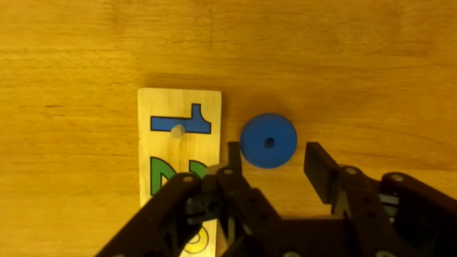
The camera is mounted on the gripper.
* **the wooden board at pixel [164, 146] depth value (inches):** 6.9
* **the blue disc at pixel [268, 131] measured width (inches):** 1.4
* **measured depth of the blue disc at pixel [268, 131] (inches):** 6.6
